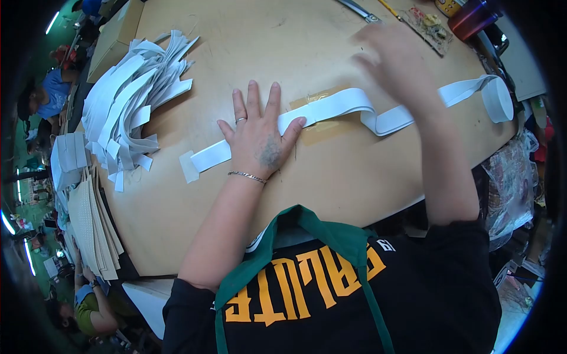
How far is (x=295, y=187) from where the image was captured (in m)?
0.275

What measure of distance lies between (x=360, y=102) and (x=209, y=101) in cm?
23.9

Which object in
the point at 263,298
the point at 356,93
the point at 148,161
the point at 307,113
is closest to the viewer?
the point at 263,298

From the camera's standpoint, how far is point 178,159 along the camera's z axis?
0.977 feet

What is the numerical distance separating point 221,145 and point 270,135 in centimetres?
8.9

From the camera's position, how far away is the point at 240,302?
0.158 m

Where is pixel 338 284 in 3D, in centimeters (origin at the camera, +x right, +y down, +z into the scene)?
(6.1, 11.1, 16.5)

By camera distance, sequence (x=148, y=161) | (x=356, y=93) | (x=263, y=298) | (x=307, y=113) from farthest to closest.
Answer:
(x=148, y=161)
(x=307, y=113)
(x=356, y=93)
(x=263, y=298)

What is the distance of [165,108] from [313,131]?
0.283 meters

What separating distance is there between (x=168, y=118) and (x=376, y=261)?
0.402 meters

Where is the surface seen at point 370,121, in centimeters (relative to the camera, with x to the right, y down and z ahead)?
(12.1, -8.1, 21.8)

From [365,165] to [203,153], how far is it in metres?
0.260

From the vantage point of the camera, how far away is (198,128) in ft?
0.930

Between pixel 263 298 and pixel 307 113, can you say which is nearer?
pixel 263 298

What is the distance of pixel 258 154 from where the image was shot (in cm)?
23.6

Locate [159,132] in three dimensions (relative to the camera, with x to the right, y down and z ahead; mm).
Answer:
(-243, -95, 293)

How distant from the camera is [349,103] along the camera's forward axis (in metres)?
0.212

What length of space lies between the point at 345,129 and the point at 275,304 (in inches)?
9.76

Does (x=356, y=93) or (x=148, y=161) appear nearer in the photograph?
(x=356, y=93)

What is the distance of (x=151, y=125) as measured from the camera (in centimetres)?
29.3

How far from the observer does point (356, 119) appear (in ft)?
0.812

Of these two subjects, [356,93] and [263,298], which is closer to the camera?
[263,298]

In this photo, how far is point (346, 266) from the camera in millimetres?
181
